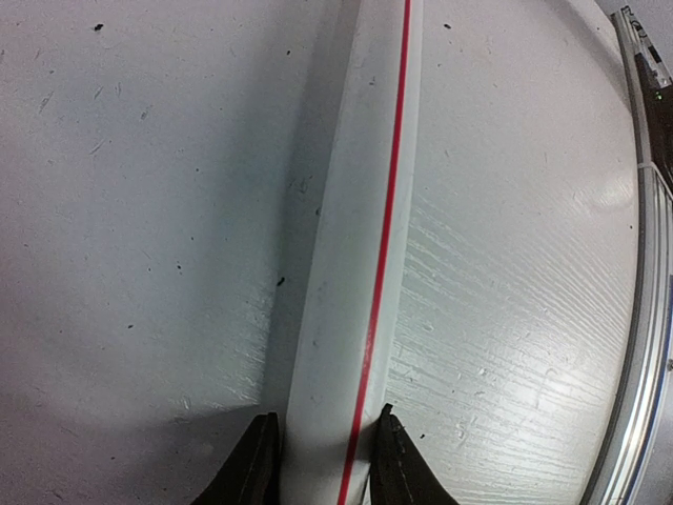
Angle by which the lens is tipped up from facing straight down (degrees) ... 25°
